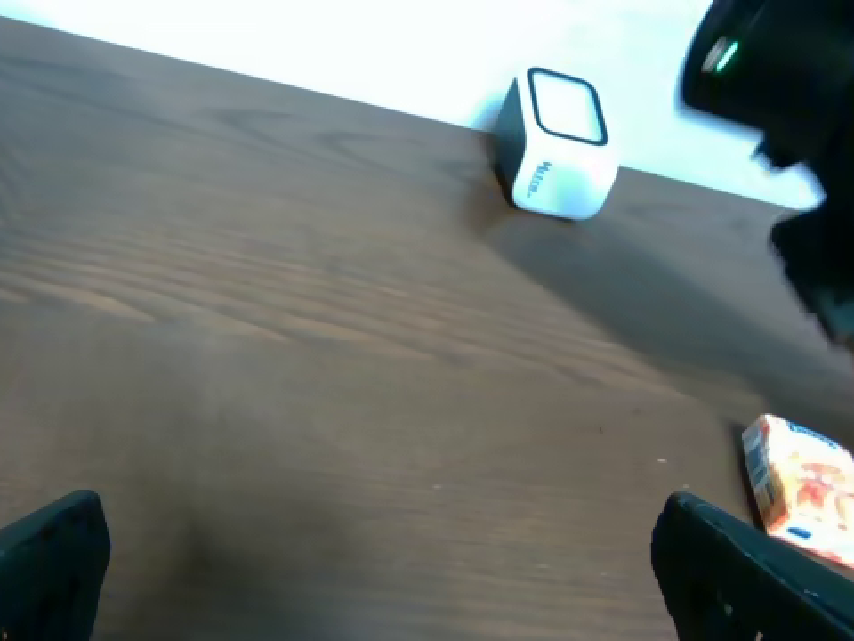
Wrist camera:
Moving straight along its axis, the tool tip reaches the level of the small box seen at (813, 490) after 6.6 inches.
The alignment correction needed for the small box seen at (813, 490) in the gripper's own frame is 9.3 inches right and 5.7 inches down.
